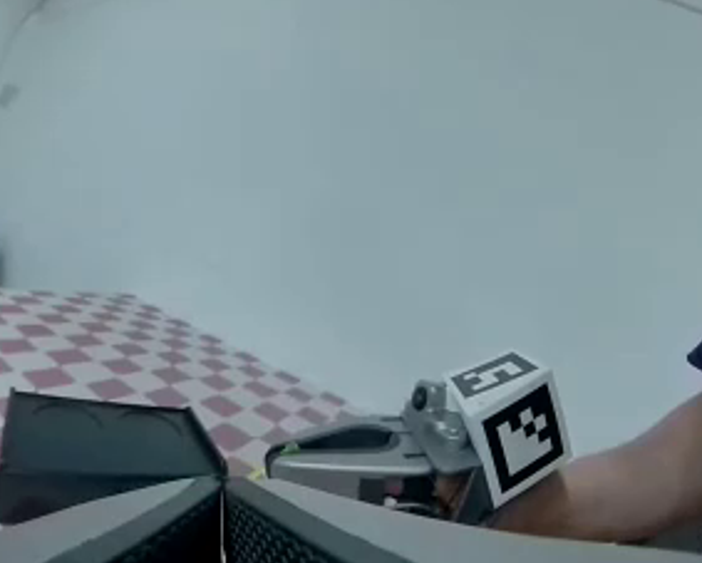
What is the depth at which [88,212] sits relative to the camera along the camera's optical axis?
50.67 inches

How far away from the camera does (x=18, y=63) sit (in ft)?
4.963

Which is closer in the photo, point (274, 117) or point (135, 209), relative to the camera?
point (274, 117)

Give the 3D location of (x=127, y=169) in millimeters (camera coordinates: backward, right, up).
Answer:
(-1245, -841, 455)

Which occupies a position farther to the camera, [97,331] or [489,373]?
[97,331]

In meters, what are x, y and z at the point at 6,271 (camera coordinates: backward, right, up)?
(-1.423, -1.792, 0.065)

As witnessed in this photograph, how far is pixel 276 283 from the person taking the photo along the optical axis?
109.3cm

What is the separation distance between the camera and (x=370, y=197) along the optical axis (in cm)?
104.5

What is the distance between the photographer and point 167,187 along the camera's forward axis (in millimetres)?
1198

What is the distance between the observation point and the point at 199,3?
1.212 metres

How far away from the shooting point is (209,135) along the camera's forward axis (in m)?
1.169

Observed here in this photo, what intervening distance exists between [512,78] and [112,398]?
1212mm

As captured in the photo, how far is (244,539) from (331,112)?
1.144m

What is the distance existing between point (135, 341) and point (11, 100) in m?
2.079

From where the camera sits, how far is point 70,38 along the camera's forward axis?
1408 millimetres

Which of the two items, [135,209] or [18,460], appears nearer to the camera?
[18,460]

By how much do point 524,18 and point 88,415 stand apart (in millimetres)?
1368
